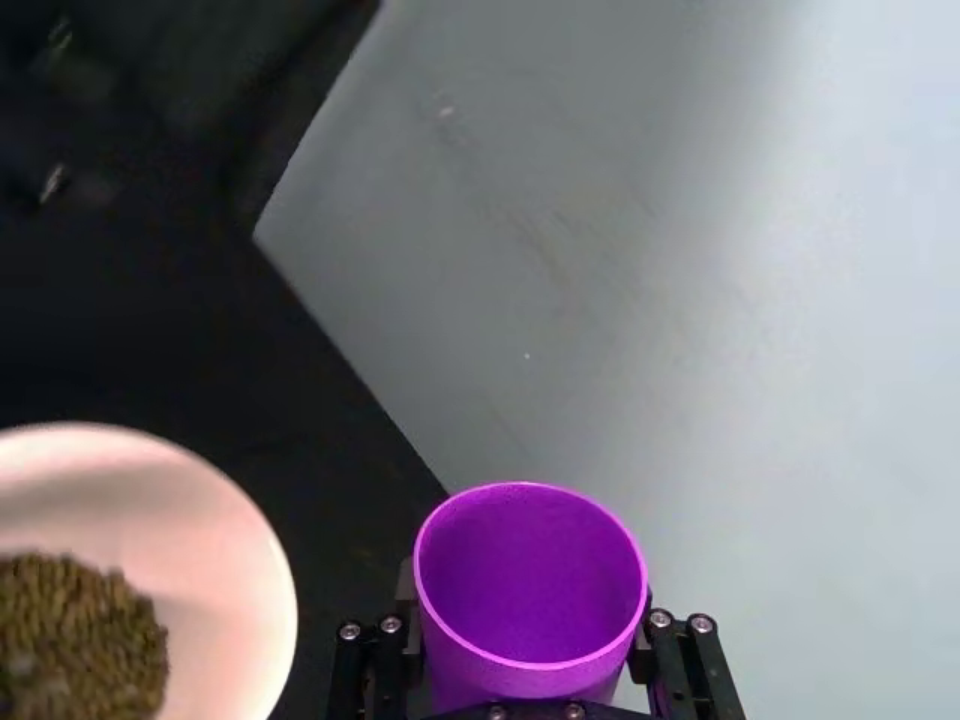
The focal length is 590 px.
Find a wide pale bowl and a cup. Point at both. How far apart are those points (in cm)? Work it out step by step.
Wide pale bowl: at (111, 495), depth ≈ 24.0 cm
Cup: at (531, 576), depth ≈ 16.5 cm
Offset in the image plane ≈ 16.5 cm
Depth offset = 24.0 - 16.5 = 7.5 cm
Straight-line distance = √(offset in the image plane² + depth offset²) = √(16.5² + 7.5²) = 18.1 cm
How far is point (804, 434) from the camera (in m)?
0.646
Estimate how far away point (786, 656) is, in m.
0.674
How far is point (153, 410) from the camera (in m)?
0.353
